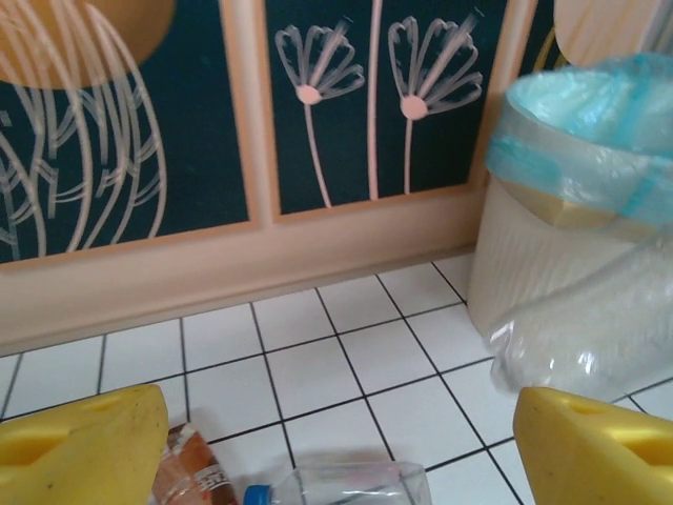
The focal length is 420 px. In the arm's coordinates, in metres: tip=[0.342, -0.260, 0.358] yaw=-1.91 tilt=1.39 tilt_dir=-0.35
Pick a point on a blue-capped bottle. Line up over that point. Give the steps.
Blue-capped bottle: pixel (337, 485)
Going straight down, the gripper lands: below the image
Error right in the image ~ 0.011 m
Error up in the image ~ 0.137 m
Image right, in the arm's axes = (cos(yaw), sin(yaw)) = (cos(-1.91), sin(-1.91)) = (-0.333, -0.943)
Image up, in the arm's axes = (-sin(yaw), cos(yaw)) = (0.943, -0.333)
Move = error right * image right + error up * image up = 0.011 * (-0.333, -0.943) + 0.137 * (0.943, -0.333) = (0.126, -0.056) m
Target = tip + move = (0.342, -0.260) + (0.126, -0.056) = (0.468, -0.316) m
Distance to move = sqrt(0.126**2 + (-0.056)**2) = 0.138 m
Lined up already (within 0.02 m)? 0.138 >= 0.02, so no
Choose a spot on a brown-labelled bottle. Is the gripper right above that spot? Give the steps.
Brown-labelled bottle: pixel (184, 477)
Going straight down, the gripper lands: below the image
Error right in the image ~ -0.124 m
Error up in the image ~ 0.118 m
Image right, in the arm's axes = (cos(yaw), sin(yaw)) = (cos(-1.91), sin(-1.91)) = (-0.333, -0.943)
Image up, in the arm's axes = (-sin(yaw), cos(yaw)) = (0.943, -0.333)
Move = error right * image right + error up * image up = -0.124 * (-0.333, -0.943) + 0.118 * (0.943, -0.333) = (0.153, 0.078) m
Target = tip + move = (0.342, -0.260) + (0.153, 0.078) = (0.495, -0.182) m
Distance to move = sqrt(0.153**2 + 0.078**2) = 0.172 m
Lined up (within 0.02 m)? 0.172 >= 0.02, so no
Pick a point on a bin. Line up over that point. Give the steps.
Bin: pixel (568, 210)
Going straight down, the gripper lands: below the image
Error right in the image ~ 0.202 m
Error up in the image ~ 0.253 m
Image right, in the arm's axes = (cos(yaw), sin(yaw)) = (cos(-1.91), sin(-1.91)) = (-0.333, -0.943)
Image up, in the arm's axes = (-sin(yaw), cos(yaw)) = (0.943, -0.333)
Move = error right * image right + error up * image up = 0.202 * (-0.333, -0.943) + 0.253 * (0.943, -0.333) = (0.171, -0.275) m
Target = tip + move = (0.342, -0.260) + (0.171, -0.275) = (0.513, -0.535) m
Distance to move = sqrt(0.171**2 + (-0.275)**2) = 0.324 m
Lined up already (within 0.02 m)? 0.324 >= 0.02, so no
